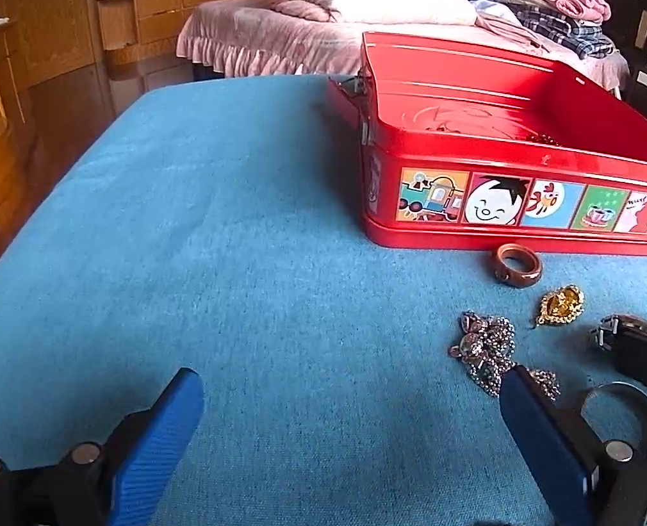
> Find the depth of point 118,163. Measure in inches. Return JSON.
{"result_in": 11.0}
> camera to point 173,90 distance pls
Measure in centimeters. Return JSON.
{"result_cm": 40.1}
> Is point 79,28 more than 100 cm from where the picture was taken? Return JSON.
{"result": true}
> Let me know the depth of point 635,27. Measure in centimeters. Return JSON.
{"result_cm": 141.8}
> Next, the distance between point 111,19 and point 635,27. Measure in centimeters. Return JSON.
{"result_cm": 378.0}
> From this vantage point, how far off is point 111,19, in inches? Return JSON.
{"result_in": 97.1}
